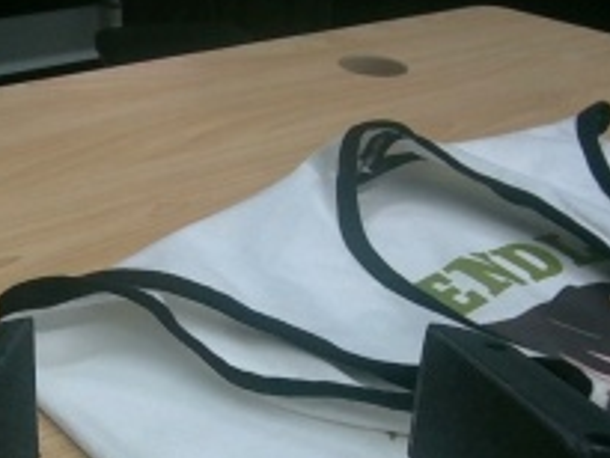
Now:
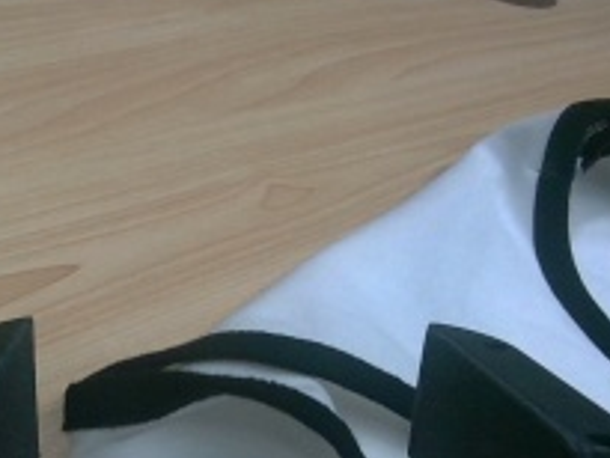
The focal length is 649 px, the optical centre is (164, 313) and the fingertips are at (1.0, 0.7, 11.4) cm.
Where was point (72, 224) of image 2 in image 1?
[17, 235]
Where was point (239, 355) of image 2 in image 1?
[109, 278]
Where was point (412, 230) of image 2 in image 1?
[245, 214]
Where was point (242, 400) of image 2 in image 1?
[110, 295]
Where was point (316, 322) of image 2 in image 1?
[166, 265]
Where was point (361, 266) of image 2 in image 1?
[203, 235]
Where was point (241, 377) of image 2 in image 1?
[110, 285]
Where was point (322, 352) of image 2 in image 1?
[159, 272]
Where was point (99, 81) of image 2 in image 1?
[43, 152]
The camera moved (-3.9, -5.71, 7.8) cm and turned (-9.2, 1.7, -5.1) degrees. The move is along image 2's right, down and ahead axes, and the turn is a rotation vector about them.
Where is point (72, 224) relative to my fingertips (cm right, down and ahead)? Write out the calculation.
In image 1: (17, 235)
Lens distortion: small
Corrected for the turn = (17, 235) rotated by (9.2, -1.7, 5.1) degrees = (4, 111)
Shift in y = 111 - 224 = -113 px
Pixels from centre = 111 - 313 = -202 px
Depth = (focal length · move down - pixels from centre · move ahead) / shift = (649 · (-5.71) - (-202) · 7.8) / (-113) = (-3705.79 - (-1575.6)) / (-113) = -2130.19 / (-113) = 18.9 cm
Right of the camera = (x - centre x) · depth / focal length = (72 - 164) · 18.9 / 649 = -2.7 cm
Down from the camera = (y - centre y) · depth / focal length = (224 - 313) · 18.9 / 649 = -2.6 cm
From the fingertips = (right, down, depth) - fingertips = (-2.7, -2.6, 18.9) - (1.0, 0.7, 11.4) = (-3.7, -3.3, 7.5) cm
Between the fingers? no
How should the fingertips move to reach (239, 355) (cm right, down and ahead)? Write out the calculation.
In image 1: (109, 278)
Lens distortion: small
Corrected for the turn = (109, 278) rotated by (9.2, -1.7, 5.1) degrees = (96, 166)
Shift in y = 166 - 355 = -189 px
Pixels from centre = 166 - 313 = -147 px
Depth = (focal length · move down - pixels from centre · move ahead) / shift = (649 · (-5.71) - (-147) · 7.8) / (-189) = (-3705.79 - (-1146.6)) / (-189) = -2559.19 / (-189) = 13.5 cm
Right of the camera = (x - centre x) · depth / focal length = (239 - 164) · 13.5 / 649 = 1.6 cm
Down from the camera = (y - centre y) · depth / focal length = (355 - 313) · 13.5 / 649 = 0.9 cm
From the fingertips = (right, down, depth) - fingertips = (1.6, 0.9, 13.5) - (1.0, 0.7, 11.4) = (0.6, 0.2, 2.1) cm
Between the fingers? no
